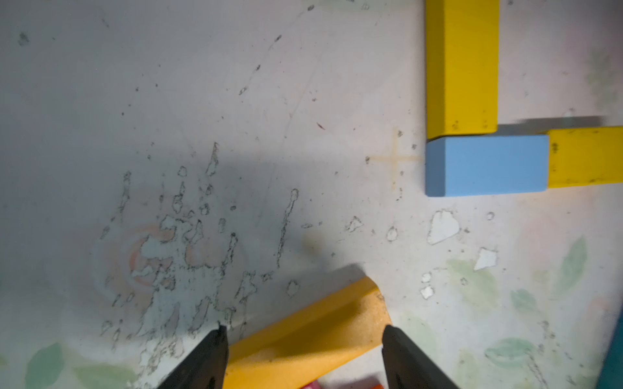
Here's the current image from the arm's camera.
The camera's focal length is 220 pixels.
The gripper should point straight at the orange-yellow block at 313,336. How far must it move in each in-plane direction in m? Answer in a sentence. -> The move is 0.004 m right and 0.019 m down.
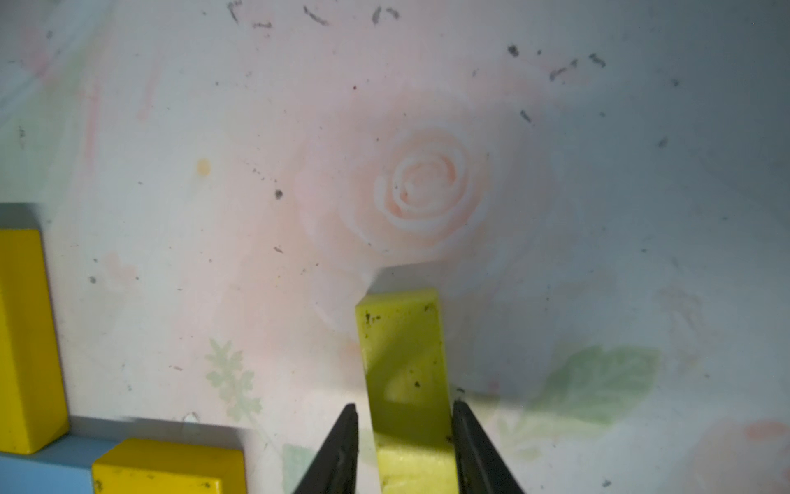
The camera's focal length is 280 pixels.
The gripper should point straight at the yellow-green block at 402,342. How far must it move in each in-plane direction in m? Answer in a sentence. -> The move is 0.001 m right and 0.026 m up.
